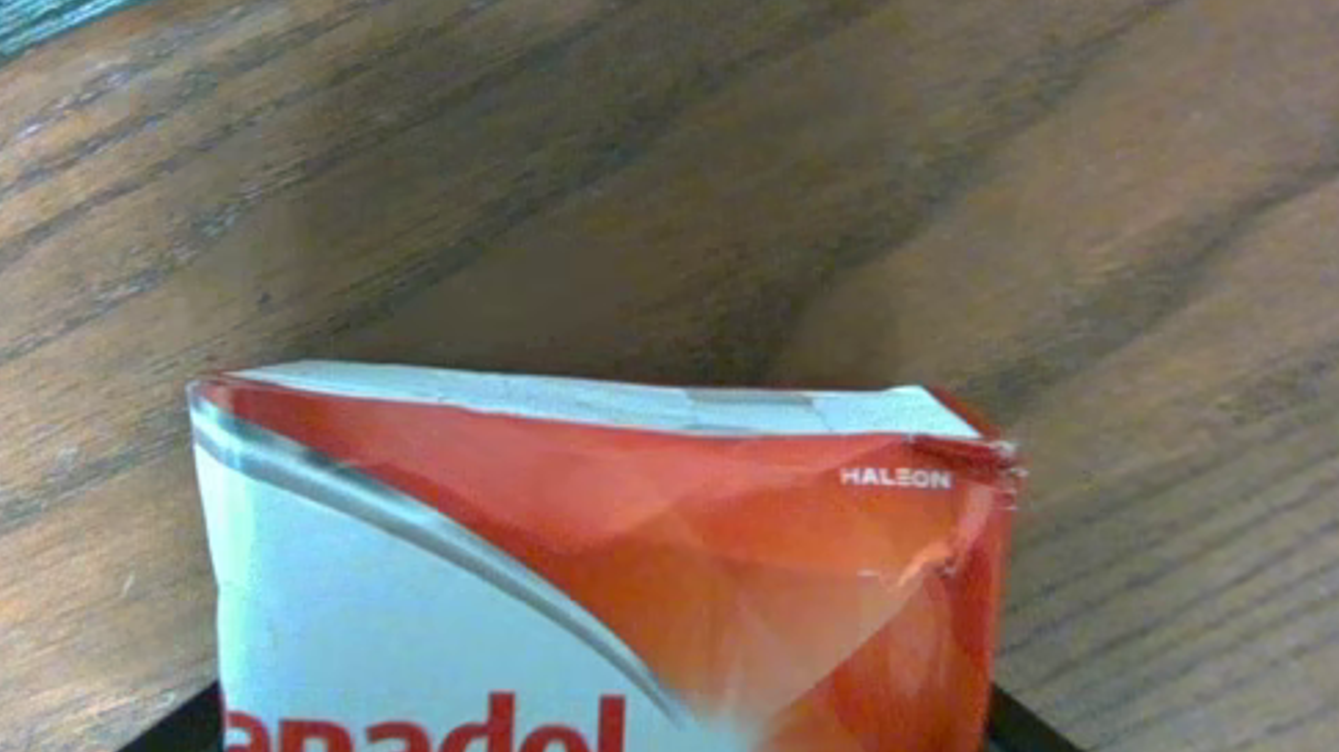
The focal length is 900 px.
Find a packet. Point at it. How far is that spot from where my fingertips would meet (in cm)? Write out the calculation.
Where the fingertips would meet: at (604, 715), depth ≈ 9.5 cm
Packet: at (604, 601), depth ≈ 6.9 cm
Forward = object depth − fingertip depth = 6.9 − 9.5 = -2.6 cm
Right of the fingertips ≈ 0.0 cm
Down from the fingertips ≈ -1.8 cm
Total distance = √(forward² + right² + down²) = √((-2.6)² + 0.0² + (-1.8)²) = 3.2 cm
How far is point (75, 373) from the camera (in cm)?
10.8
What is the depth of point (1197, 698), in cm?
10.5
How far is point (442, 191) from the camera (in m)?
0.104
